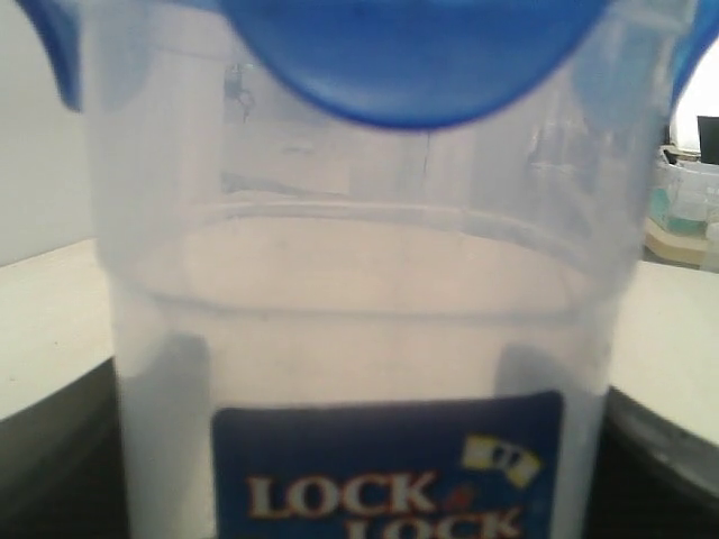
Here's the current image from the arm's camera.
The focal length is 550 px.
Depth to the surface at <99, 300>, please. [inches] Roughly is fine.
Around 15 inches.
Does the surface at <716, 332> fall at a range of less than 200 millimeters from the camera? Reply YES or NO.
NO.
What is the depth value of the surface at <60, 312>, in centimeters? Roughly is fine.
Around 37 centimeters.
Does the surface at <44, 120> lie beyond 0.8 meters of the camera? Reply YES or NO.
NO.
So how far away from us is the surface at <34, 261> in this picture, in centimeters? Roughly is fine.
Around 45 centimeters.
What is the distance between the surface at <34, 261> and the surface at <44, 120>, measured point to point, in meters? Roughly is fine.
Around 0.11 meters.
